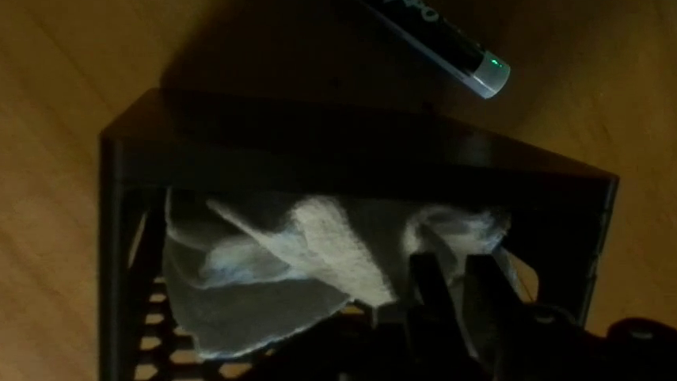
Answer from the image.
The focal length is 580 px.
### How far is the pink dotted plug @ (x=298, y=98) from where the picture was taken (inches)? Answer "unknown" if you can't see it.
unknown

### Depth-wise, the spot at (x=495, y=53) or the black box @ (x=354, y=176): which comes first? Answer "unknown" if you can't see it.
the black box @ (x=354, y=176)

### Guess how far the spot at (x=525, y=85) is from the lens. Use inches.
11.4 inches

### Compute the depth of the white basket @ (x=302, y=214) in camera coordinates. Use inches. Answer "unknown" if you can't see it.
unknown

